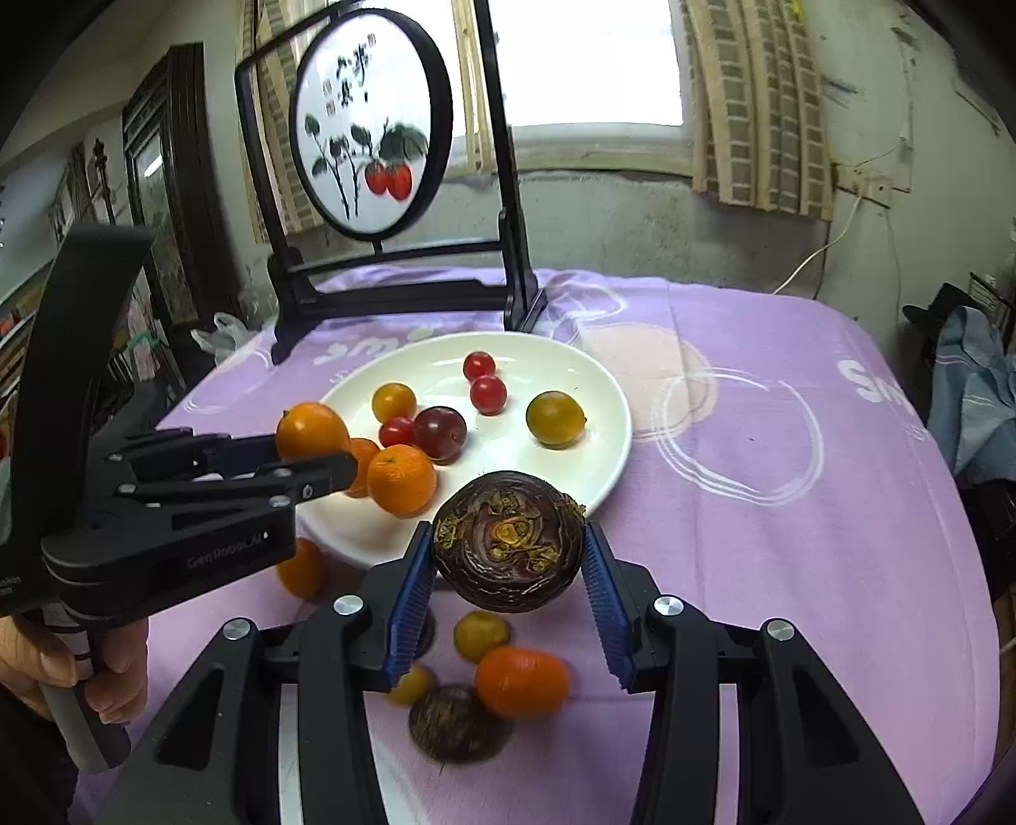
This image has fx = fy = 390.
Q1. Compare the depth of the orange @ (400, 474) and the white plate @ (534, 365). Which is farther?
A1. The farther one is the white plate.

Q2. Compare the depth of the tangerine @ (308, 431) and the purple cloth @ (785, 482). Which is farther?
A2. The farther one is the purple cloth.

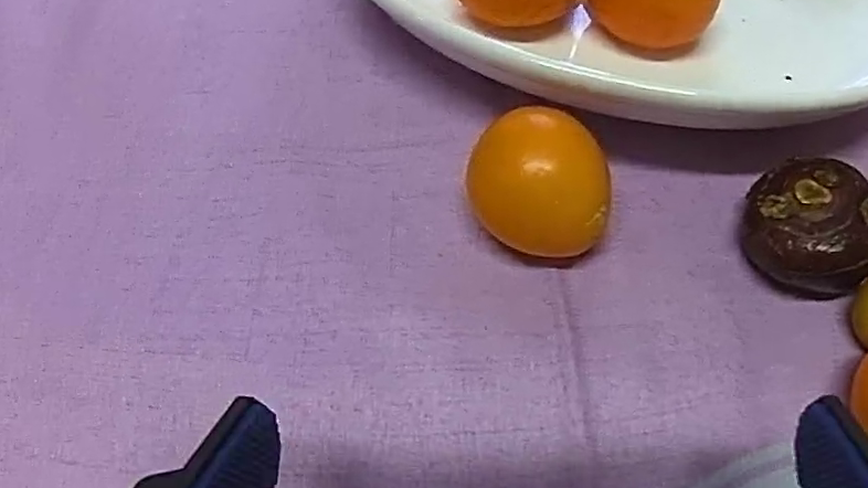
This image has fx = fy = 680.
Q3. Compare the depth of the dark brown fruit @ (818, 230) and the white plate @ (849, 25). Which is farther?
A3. The farther one is the white plate.

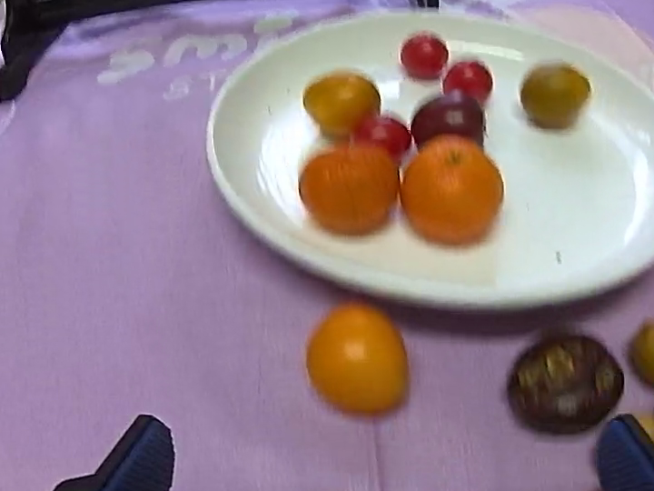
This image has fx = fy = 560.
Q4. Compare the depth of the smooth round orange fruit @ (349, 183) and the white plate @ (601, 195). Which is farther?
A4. The farther one is the white plate.

